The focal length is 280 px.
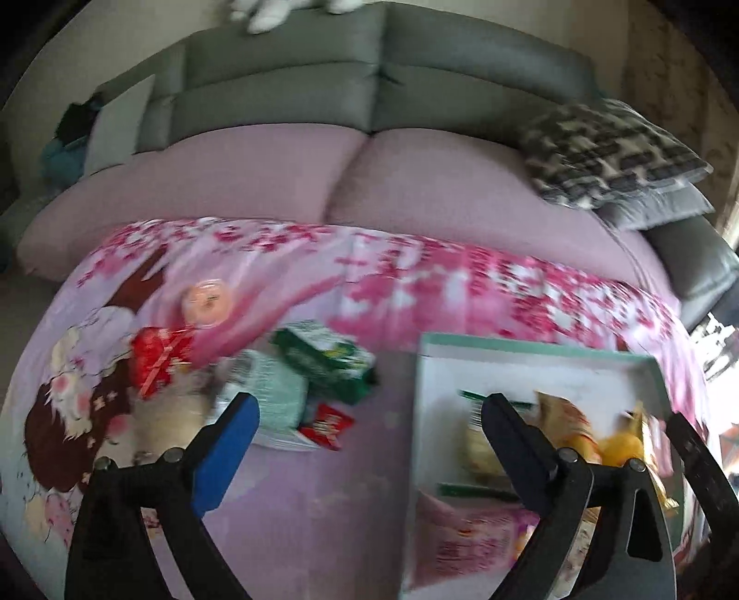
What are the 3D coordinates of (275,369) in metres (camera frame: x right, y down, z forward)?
(-0.065, 0.036, 0.187)

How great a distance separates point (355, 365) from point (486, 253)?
0.228 m

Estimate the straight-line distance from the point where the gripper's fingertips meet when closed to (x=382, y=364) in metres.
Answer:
0.091

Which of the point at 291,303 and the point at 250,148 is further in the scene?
the point at 250,148

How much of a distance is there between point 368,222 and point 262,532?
363 millimetres

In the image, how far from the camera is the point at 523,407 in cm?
18.3

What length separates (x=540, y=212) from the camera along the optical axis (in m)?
0.382

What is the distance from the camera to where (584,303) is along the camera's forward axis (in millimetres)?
277

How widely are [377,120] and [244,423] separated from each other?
894mm

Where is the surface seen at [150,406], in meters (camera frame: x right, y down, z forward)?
(-0.146, 0.060, 0.142)

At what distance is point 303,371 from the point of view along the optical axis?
7.45 inches

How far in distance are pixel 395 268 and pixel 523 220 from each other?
244 mm

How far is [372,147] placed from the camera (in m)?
0.608

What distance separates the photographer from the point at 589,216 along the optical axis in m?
0.391

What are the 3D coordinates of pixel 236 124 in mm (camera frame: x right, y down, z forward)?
(-426, -621, 684)

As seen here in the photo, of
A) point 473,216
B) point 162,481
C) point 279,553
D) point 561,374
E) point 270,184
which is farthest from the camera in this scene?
point 270,184

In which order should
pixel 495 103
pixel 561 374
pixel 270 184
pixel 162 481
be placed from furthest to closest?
pixel 495 103
pixel 270 184
pixel 561 374
pixel 162 481

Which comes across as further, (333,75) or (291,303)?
(333,75)

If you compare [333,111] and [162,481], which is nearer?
[162,481]

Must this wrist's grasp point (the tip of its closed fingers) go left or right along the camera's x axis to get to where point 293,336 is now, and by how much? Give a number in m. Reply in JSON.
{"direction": "left", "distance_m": 0.050}

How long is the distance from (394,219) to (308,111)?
624mm

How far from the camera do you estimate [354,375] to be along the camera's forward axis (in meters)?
0.177

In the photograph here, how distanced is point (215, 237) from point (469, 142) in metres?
0.634

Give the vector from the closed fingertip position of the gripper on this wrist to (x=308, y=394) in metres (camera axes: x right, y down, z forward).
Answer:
(-0.042, 0.020, 0.064)

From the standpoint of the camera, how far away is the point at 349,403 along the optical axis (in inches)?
7.11

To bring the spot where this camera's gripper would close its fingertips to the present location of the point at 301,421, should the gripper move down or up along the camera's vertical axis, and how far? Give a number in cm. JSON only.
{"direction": "down", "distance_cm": 3.2}

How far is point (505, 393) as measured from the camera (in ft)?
0.671
